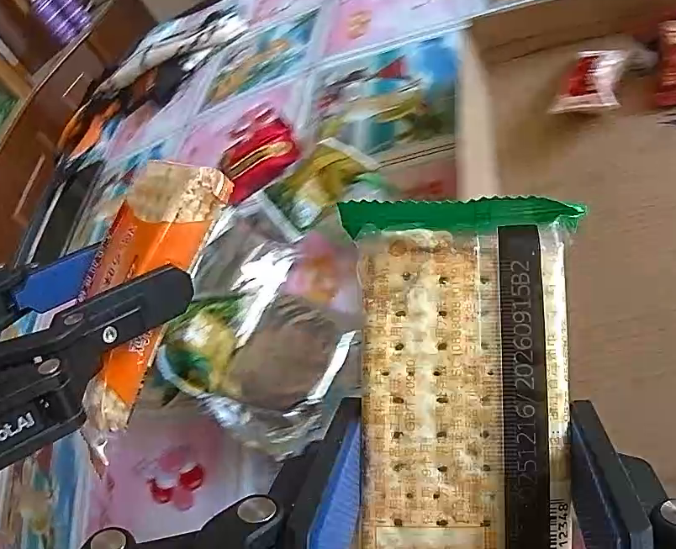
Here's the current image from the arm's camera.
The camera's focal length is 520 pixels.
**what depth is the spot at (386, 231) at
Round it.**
12 cm

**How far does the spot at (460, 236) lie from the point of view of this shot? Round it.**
12 cm

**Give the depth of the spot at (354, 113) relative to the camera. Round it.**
38 cm

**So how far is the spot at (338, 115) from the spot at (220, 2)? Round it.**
49 cm

